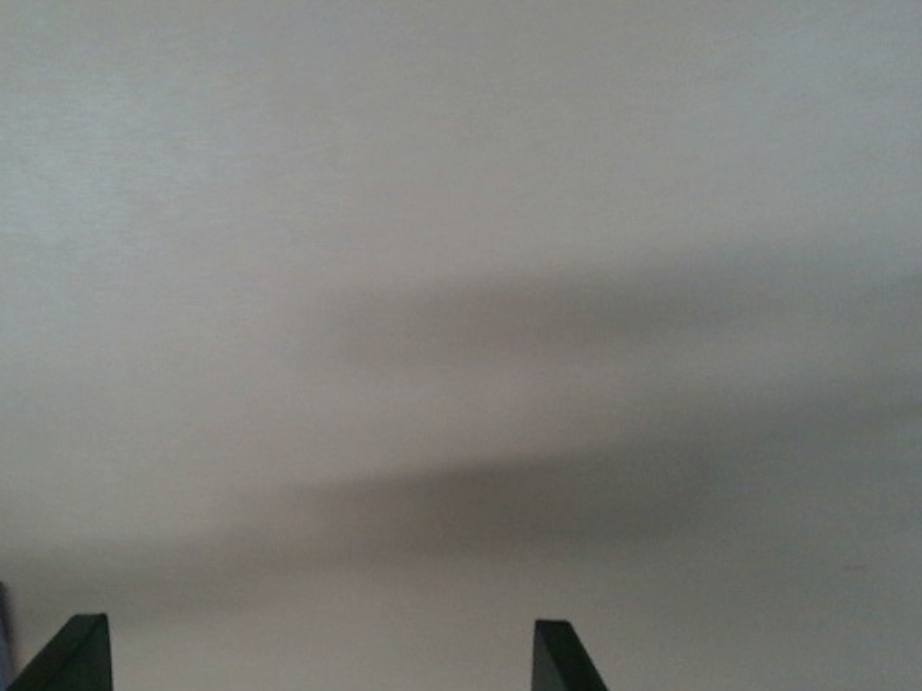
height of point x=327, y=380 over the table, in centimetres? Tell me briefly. Point x=327, y=380 is 0.0 centimetres above the table.
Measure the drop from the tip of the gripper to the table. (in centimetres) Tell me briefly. The fingertips are 12.2 centimetres off the table.
